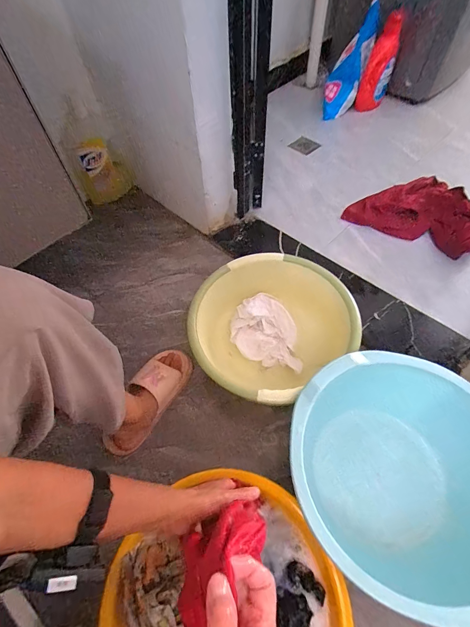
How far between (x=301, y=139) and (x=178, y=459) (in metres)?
1.261

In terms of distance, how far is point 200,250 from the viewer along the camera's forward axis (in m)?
0.993

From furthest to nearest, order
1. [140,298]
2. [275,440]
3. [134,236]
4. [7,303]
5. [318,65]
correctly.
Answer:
[318,65] → [134,236] → [140,298] → [275,440] → [7,303]

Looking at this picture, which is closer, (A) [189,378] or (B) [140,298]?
(A) [189,378]

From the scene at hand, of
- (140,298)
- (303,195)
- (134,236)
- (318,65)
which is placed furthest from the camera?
(318,65)

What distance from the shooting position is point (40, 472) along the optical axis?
29.5 centimetres

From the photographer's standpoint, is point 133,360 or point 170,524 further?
point 133,360

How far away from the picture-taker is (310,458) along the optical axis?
0.711m

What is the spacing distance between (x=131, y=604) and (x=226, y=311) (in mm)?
559

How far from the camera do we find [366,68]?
4.346 ft

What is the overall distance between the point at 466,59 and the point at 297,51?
72.8cm

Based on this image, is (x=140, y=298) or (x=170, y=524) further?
(x=140, y=298)

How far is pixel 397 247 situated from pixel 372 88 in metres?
0.896

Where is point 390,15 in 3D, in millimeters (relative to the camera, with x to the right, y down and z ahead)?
(606, -1163, 1252)

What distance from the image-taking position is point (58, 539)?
294 mm

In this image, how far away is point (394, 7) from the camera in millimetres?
1245

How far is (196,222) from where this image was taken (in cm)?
103.2

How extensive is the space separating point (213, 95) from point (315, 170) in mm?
656

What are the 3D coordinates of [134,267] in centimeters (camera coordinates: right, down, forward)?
(-31.0, -14.0, 95.6)

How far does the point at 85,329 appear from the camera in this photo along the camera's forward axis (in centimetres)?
45.0

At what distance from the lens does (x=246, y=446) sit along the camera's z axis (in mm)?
702

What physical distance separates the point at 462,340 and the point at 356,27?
1472 millimetres

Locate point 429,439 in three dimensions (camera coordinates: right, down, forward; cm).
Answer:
(39.8, 25.9, 64.3)
